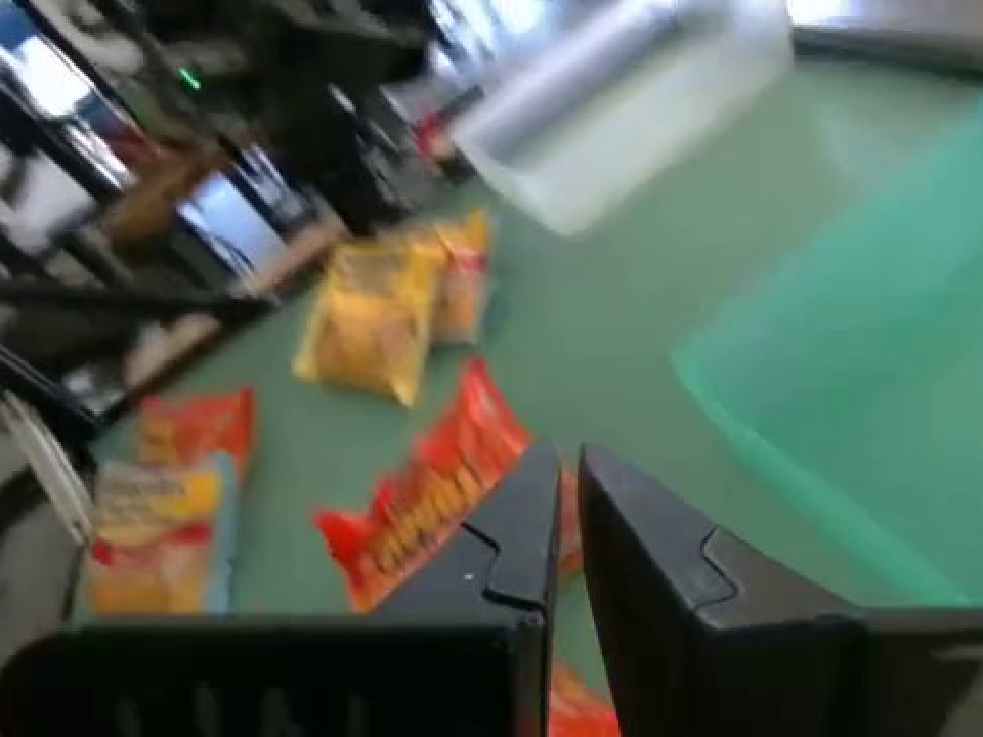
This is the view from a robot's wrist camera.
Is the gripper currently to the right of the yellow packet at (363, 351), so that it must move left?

yep

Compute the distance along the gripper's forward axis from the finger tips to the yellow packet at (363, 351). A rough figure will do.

approximately 0.38 m

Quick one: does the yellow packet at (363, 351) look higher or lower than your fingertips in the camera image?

higher

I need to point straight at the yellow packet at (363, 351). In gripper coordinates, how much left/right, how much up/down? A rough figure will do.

0.13 m to the left, 0.11 m down

